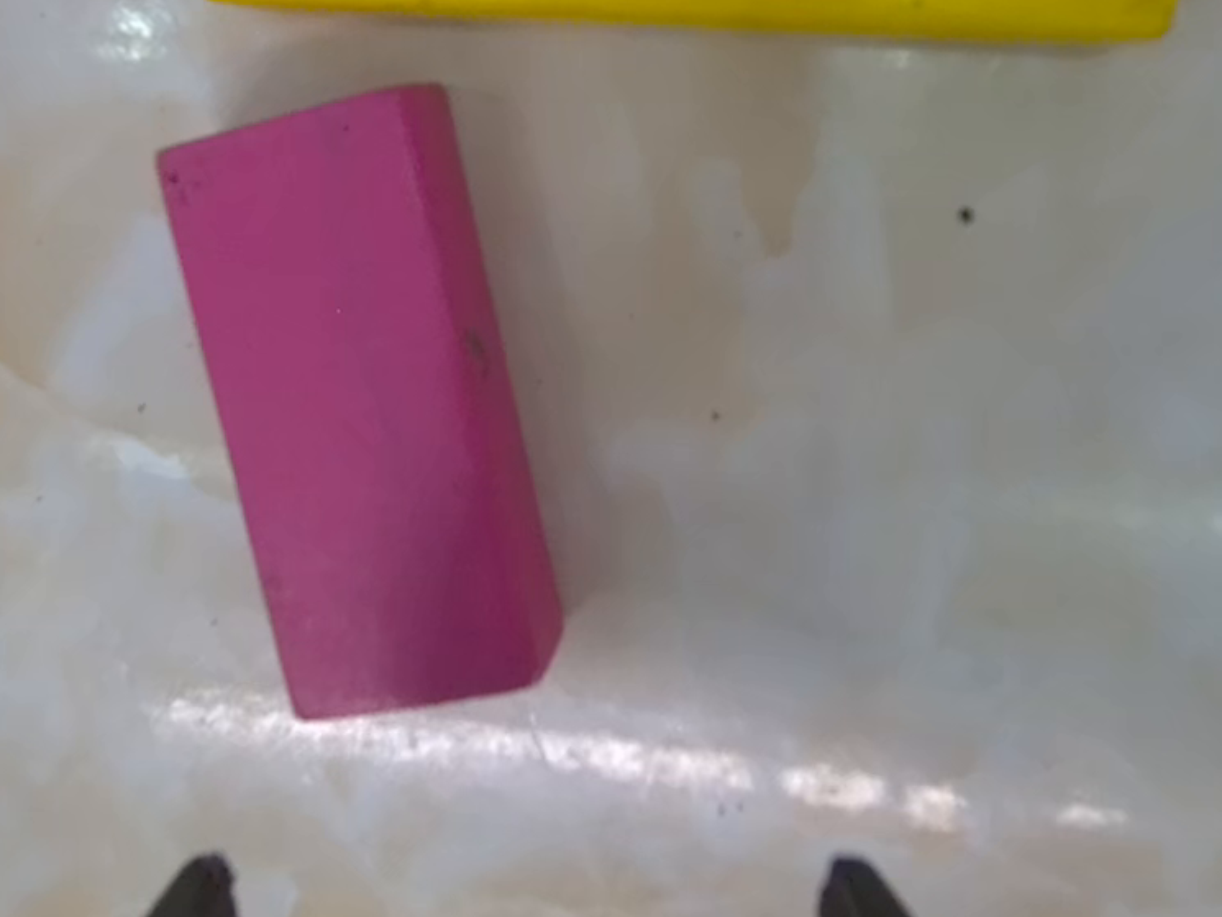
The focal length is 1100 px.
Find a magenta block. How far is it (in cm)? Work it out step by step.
Location: (315, 205)
Edge pixels: (298, 114), (431, 703)
Apparent size = √((431 − 298)² + (703 − 114)²) = 604 px
Real size ≈ 6.0 cm
Distance from the camera = focal length × real size ÷ apparent size = 1100 × 6.0 ÷ 604 = 10.9 cm
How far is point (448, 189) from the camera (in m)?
0.117
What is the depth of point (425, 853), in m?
0.138
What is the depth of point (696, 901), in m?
0.132
